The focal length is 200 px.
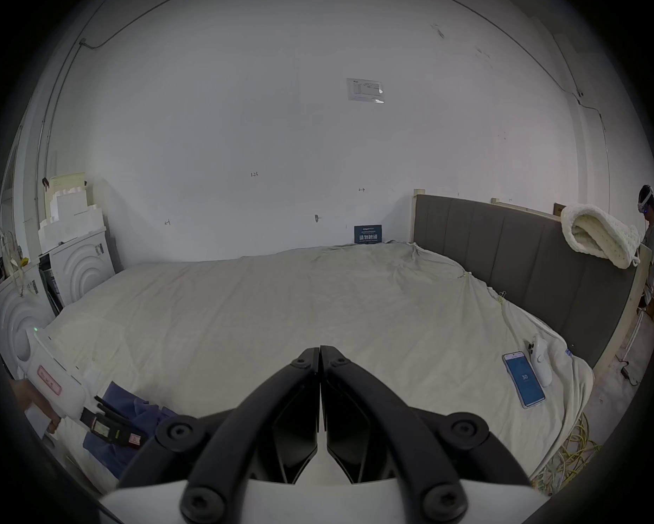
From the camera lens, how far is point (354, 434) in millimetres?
63

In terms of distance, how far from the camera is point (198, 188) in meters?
0.987

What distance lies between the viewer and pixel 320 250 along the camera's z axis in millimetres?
1105

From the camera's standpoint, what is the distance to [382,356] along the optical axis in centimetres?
39.4

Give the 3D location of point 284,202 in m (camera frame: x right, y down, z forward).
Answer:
(-0.240, -0.341, 1.091)

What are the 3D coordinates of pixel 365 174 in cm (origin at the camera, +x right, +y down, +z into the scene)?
(22.6, -51.1, 108.9)

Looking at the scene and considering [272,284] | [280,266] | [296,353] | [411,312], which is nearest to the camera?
[296,353]

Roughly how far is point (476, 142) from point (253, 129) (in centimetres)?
156.0

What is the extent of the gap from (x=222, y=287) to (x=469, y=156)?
1.747 meters

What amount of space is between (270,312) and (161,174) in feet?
3.896

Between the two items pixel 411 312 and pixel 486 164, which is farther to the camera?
pixel 486 164

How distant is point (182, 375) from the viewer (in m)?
0.323

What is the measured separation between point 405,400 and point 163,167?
1.579m

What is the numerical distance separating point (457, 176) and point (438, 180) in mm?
190

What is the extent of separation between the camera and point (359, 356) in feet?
1.317

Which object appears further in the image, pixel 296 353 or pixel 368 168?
pixel 368 168

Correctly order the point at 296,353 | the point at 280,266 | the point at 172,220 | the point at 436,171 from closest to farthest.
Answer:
the point at 296,353
the point at 280,266
the point at 172,220
the point at 436,171

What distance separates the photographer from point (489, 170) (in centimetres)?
113.9

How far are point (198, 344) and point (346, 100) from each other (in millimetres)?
1333

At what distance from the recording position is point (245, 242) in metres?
1.137

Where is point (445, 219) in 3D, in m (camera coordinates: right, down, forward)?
(0.547, -0.193, 0.805)

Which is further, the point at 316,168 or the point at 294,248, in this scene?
the point at 294,248

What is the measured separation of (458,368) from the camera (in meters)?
0.325
